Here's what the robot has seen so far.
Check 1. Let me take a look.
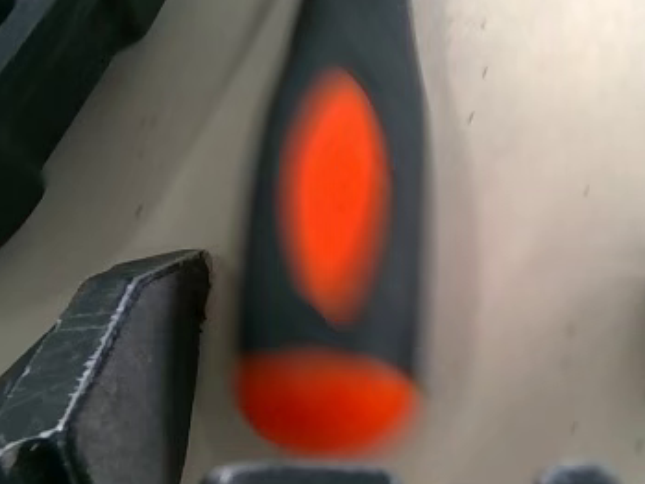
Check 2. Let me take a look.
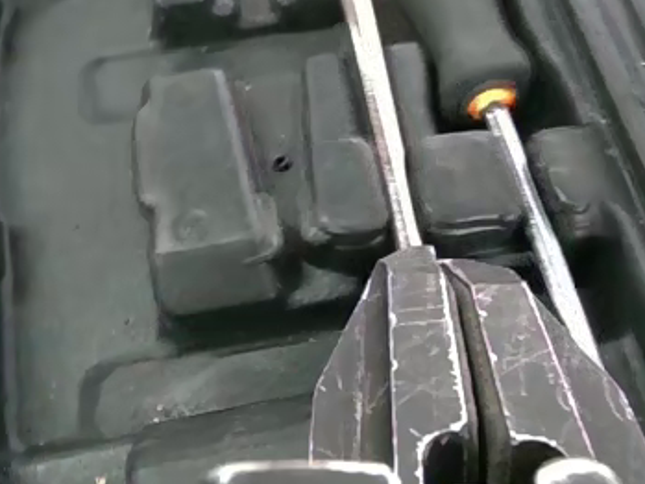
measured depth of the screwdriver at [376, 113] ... 0.140 metres
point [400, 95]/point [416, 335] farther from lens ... point [400, 95]
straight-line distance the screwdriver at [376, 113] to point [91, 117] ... 0.065 metres
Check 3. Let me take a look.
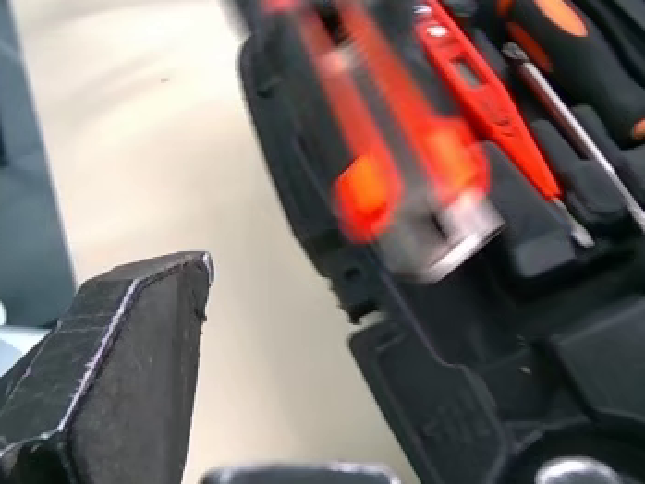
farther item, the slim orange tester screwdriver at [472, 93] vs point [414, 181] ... the slim orange tester screwdriver at [472, 93]
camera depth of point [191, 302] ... 0.098 metres
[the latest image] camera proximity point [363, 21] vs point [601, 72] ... point [363, 21]
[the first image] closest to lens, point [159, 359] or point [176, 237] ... point [159, 359]
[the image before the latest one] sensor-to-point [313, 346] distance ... 0.133 metres
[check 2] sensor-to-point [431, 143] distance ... 0.133 metres
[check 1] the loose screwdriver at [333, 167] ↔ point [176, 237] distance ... 0.028 metres
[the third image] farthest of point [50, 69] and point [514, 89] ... point [50, 69]
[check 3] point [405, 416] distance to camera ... 0.184 metres
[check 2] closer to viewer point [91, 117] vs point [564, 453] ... point [564, 453]
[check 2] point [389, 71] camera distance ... 0.146 metres
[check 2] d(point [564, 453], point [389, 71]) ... 0.101 metres
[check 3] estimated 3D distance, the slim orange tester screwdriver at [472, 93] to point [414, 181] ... 0.101 metres
